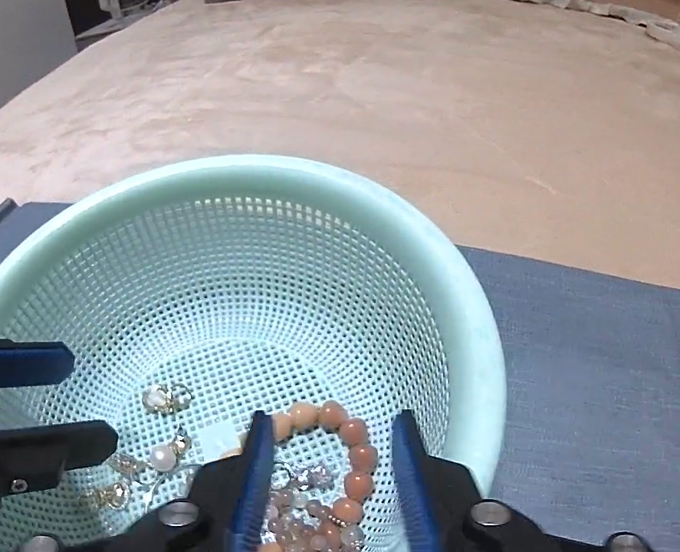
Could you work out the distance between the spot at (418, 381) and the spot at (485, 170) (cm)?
approx. 23 cm
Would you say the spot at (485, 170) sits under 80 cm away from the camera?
yes
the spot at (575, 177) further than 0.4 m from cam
no
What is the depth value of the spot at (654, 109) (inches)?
approx. 17 in
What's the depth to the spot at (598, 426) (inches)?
approx. 7 in
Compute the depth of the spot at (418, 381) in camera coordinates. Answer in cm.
approx. 17 cm
